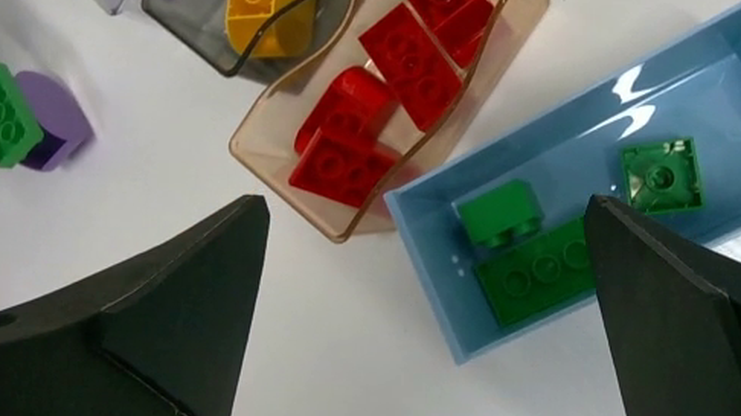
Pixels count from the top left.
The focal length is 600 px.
Q1. Suppose a caption reads 'the green lego at (3, 116) appears on the right side of the green brick at (660, 169)'. Is the caption in error?
a) yes
b) no
A1. a) yes

Q2. The light blue bin at (738, 87) sits toward which compass direction, east or west, if this photo was taken with the camera level and looking south?
a) east
b) west
A2. b) west

Q3. Would the green lego at (3, 116) survive a crop that discards everything to the left of the gripper?
a) yes
b) no
A3. b) no

